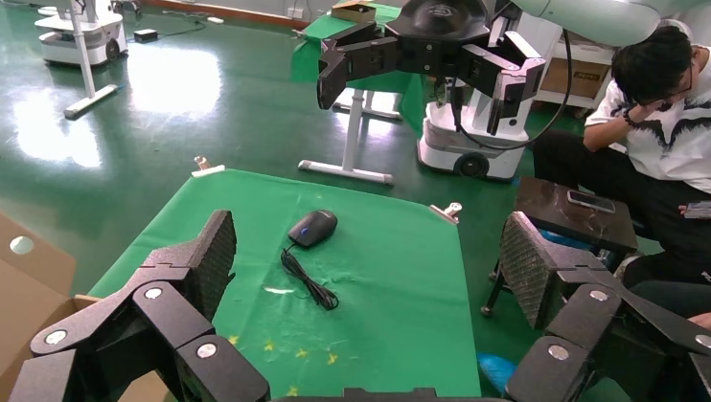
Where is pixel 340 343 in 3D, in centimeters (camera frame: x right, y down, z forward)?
(-2.1, 20.0, 58.3)

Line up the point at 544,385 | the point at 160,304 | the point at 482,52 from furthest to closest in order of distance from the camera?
1. the point at 482,52
2. the point at 160,304
3. the point at 544,385

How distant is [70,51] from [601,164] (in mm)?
3320

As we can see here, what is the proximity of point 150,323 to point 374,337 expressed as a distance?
21.03 inches

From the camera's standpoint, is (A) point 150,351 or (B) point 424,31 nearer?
(A) point 150,351

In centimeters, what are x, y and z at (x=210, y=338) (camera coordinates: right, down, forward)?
(-3.1, 2.9, 8.7)

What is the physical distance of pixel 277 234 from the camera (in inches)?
30.00

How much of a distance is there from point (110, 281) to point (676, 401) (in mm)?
702

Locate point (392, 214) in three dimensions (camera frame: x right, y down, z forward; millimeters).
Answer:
(74, 28, 849)

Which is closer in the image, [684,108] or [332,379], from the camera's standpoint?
[332,379]

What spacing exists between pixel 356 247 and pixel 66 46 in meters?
3.16

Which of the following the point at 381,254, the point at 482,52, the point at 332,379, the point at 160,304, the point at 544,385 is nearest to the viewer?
the point at 544,385

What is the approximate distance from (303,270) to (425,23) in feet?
1.57

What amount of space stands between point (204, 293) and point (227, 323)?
20.04 inches

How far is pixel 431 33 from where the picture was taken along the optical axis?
0.28 m

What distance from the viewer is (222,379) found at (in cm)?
7.7

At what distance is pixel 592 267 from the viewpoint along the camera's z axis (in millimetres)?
123

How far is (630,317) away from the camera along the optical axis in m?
0.11

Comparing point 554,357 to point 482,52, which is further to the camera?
point 482,52

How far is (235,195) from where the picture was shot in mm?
853

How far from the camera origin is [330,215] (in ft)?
2.56

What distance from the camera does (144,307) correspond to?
97 millimetres

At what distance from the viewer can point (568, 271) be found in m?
0.12
